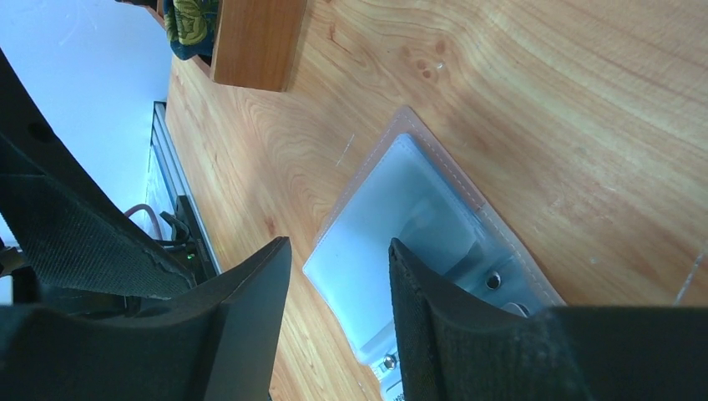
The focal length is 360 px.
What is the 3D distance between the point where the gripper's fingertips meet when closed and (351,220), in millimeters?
26

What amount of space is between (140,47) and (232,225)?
348 mm

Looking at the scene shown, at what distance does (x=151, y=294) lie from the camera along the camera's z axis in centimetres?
14.0

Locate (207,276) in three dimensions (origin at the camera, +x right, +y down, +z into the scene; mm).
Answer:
(-148, 81, 371)

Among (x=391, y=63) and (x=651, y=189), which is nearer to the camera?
(x=651, y=189)

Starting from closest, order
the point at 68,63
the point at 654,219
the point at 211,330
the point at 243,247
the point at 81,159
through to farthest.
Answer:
the point at 211,330 → the point at 654,219 → the point at 243,247 → the point at 68,63 → the point at 81,159

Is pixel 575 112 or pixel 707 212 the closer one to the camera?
pixel 707 212

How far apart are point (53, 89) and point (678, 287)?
649mm

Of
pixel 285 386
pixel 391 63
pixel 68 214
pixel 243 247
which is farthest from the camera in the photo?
pixel 243 247

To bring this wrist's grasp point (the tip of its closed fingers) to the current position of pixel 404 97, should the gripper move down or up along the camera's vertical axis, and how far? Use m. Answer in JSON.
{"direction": "up", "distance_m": 0.064}

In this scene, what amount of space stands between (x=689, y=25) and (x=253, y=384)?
0.463ft

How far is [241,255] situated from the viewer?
0.319m

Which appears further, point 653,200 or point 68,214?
point 68,214

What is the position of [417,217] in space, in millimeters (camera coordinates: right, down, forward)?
(26, 8, 142)

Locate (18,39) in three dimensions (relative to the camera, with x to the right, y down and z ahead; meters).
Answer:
(-0.402, -0.192, 0.432)

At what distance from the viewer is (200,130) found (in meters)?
0.393

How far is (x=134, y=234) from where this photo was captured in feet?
0.429

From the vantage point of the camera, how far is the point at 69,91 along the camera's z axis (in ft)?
1.622

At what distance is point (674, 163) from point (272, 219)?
0.227 meters

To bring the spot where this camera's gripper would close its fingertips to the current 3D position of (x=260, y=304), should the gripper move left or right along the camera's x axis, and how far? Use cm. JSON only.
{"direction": "left", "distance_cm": 2.0}

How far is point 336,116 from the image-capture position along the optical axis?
0.650ft

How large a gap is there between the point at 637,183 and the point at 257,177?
0.242m

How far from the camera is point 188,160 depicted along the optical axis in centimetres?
44.1

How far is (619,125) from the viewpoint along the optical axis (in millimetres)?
97

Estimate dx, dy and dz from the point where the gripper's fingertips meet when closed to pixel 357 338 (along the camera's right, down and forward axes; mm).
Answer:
(9, 48, 25)

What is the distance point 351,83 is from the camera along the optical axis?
187 millimetres

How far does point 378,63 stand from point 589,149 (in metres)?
0.100
